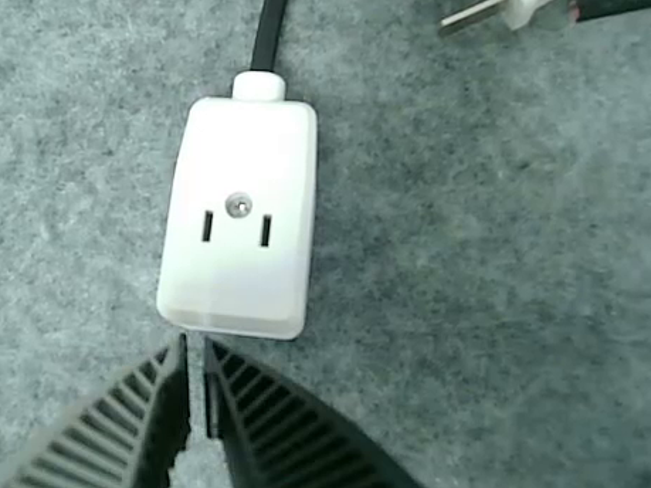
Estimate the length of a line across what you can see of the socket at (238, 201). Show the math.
Actual size ≈ 3.0 cm
Endpoints: (172, 194), (314, 210)
Apparent size = √((314 - 172)² + (210 - 194)²) = 143 px
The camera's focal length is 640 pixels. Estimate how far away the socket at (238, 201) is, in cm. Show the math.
Distance = focal length × actual size / apparent size = 640 × 3.0 / 143 = 13.4 cm
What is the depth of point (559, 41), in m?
0.145
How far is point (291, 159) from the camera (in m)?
0.131
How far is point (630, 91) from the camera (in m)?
0.142
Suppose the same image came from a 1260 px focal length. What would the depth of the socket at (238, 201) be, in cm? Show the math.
Distance = focal length × actual size / apparent size = 1260 × 3.0 / 143 = 26.4 cm
